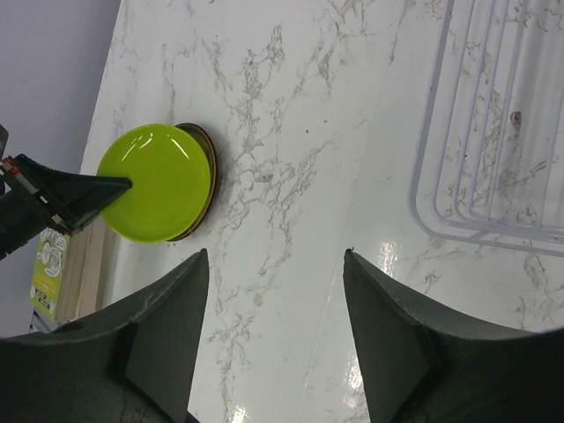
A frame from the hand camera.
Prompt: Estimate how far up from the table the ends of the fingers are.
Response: I'd estimate 17.8 cm.

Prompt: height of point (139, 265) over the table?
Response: It's 0.0 cm up.

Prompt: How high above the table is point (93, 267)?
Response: Its height is 3.0 cm.

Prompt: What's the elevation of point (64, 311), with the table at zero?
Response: Its height is 6.1 cm.

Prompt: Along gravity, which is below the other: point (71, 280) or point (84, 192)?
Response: Point (71, 280) is lower.

